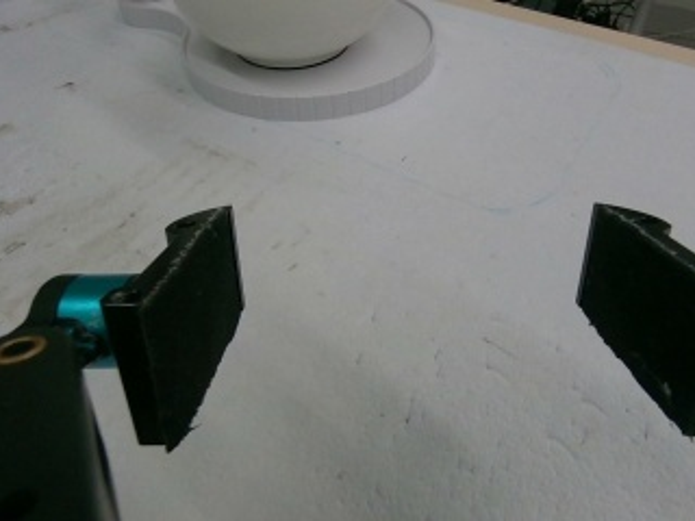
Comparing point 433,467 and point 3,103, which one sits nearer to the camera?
point 433,467

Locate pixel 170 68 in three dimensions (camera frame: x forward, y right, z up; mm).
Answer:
(317, -116, 127)

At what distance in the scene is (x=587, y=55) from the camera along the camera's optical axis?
1.025 feet

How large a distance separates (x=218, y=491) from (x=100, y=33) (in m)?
0.35

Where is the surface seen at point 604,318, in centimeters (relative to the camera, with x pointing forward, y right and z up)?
(10.1, 5.7, -1.3)

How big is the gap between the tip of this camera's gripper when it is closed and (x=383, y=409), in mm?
63

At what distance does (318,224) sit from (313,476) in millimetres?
108

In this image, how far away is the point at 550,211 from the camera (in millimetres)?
217

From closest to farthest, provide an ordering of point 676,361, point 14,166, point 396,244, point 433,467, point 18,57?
point 676,361 < point 433,467 < point 396,244 < point 14,166 < point 18,57

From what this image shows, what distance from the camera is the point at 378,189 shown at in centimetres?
23.1

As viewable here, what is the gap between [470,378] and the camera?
165 mm

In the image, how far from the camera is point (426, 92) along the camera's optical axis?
288 millimetres

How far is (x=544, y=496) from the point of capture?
0.456ft

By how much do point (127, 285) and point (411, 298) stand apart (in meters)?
0.12

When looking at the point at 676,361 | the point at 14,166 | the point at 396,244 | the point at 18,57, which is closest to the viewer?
the point at 676,361

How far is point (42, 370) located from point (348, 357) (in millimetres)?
117

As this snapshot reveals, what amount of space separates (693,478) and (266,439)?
13.4 centimetres

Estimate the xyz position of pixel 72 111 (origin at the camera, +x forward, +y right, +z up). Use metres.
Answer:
(0.287, -0.163, 0.088)

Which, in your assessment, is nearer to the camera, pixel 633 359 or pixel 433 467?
pixel 633 359

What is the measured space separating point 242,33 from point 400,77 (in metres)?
0.09

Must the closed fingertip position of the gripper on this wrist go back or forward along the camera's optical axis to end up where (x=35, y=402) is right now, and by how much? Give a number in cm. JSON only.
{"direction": "back", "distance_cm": 5.3}

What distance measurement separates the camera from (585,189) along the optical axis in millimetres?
226

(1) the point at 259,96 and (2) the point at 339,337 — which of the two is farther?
(1) the point at 259,96

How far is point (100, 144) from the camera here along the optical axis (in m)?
0.26

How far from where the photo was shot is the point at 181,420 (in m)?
0.08

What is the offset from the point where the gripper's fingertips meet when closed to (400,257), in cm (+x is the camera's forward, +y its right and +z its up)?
(9.0, 0.8, 1.0)

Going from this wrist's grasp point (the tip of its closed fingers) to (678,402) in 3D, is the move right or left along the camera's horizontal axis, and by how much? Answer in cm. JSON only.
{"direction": "right", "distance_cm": 4.4}
